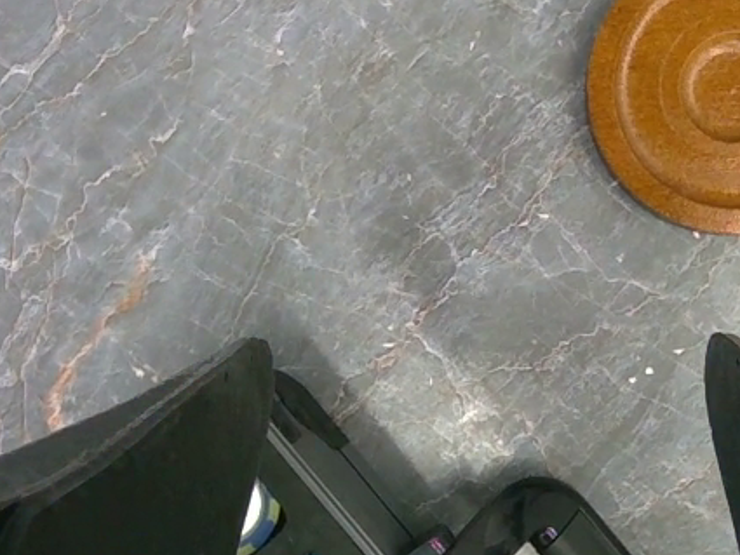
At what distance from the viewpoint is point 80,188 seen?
0.33 metres

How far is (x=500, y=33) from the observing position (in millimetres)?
288

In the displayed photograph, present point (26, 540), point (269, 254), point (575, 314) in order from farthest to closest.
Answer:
point (269, 254) → point (575, 314) → point (26, 540)

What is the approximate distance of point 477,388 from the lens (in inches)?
11.65

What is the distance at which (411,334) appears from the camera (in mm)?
301

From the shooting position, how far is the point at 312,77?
1.007 feet

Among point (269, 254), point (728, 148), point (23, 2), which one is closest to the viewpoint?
point (728, 148)

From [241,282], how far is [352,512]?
10.6cm

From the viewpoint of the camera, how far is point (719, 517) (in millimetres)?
275

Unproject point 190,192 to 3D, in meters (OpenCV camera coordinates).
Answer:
(-0.071, -0.035, 0.321)

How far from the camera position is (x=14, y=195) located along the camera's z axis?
33.9cm

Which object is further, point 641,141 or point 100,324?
point 100,324

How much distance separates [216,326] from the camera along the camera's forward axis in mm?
320

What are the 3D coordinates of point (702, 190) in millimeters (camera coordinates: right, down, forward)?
(123, -32, 263)

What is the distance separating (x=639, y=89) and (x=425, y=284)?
111 millimetres

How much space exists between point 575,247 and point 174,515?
0.21 m

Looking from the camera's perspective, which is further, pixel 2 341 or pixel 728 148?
pixel 2 341

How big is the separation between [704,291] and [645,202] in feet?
0.14

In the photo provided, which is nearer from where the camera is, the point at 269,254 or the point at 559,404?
the point at 559,404

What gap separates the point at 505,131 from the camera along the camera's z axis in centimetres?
28.9

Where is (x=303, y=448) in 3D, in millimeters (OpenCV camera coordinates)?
(-21, 58, 267)

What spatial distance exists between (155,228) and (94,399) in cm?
7.6

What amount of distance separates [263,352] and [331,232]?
16.2cm
